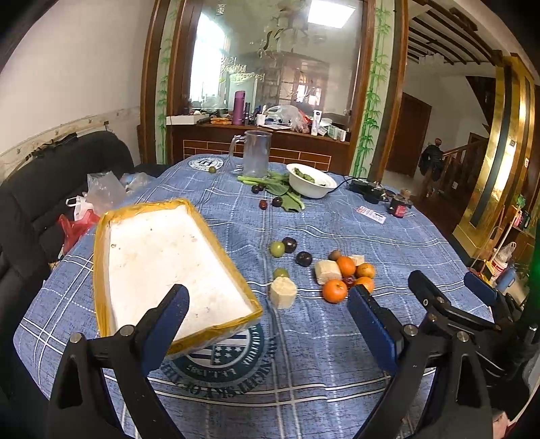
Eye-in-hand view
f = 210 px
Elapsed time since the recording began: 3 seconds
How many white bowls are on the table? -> One
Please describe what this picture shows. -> Black robotic grippers are positioned around a table with a blue and white patterned tablecloth, on which there are an open box with a white interior, various small round items resembling produce, a white bowl and a clear pitcher, with a large mirror in the background.
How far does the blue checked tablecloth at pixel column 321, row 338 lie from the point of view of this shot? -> ~22.2 centimeters
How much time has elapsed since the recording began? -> 3 seconds have elapsed since the recording began.
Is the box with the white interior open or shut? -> Open
